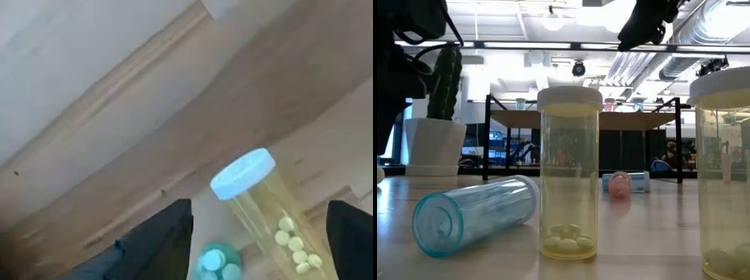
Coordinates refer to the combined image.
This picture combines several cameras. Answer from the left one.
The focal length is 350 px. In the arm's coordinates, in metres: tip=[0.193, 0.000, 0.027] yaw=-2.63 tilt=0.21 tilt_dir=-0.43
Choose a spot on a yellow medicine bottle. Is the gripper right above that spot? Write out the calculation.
Yellow medicine bottle: pixel (280, 233)
Going straight down, the gripper lands at: (270, 186)
Offset right in the picture: about 0.005 m
Offset up in the picture: about -0.022 m
Picture right, in the arm's axes = (cos(yaw), sin(yaw)) = (cos(-2.63), sin(-2.63)) = (-0.872, -0.490)
Picture up, in the arm's axes = (-sin(yaw), cos(yaw)) = (0.490, -0.872)
Move = offset right * picture right + offset up * picture up = 0.005 * (-0.872, -0.490) + (-0.022) * (0.490, -0.872) = (-0.015, 0.017) m
Target = tip + move = (0.193, 0.000) + (-0.015, 0.017) = (0.178, 0.017) m
Distance to move = sqrt((-0.015)^2 + 0.017^2) = 0.023 m
Lined up (within 0.02 m)? 0.023 >= 0.02, so no
